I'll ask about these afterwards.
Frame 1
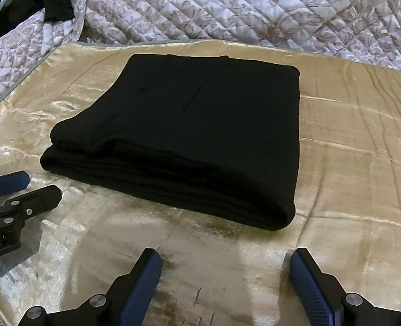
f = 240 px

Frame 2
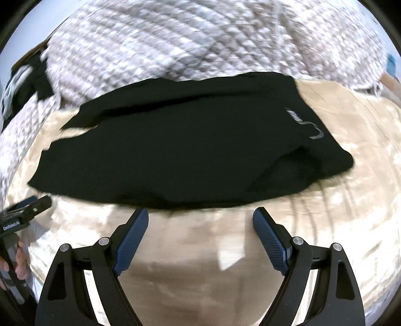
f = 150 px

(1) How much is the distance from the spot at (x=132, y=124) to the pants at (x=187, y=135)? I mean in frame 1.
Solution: approx. 0.041 m
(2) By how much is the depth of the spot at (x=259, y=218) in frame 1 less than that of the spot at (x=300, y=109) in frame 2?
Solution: 0.068 m
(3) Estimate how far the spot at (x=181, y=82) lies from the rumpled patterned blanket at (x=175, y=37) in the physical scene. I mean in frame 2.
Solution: approx. 0.132 m
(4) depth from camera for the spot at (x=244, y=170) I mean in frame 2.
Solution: approx. 0.136 m
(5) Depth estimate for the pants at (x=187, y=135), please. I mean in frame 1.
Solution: approx. 0.141 m
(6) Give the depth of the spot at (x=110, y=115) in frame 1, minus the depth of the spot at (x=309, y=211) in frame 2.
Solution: 0.065 m
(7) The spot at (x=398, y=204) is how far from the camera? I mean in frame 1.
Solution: approx. 0.113 m
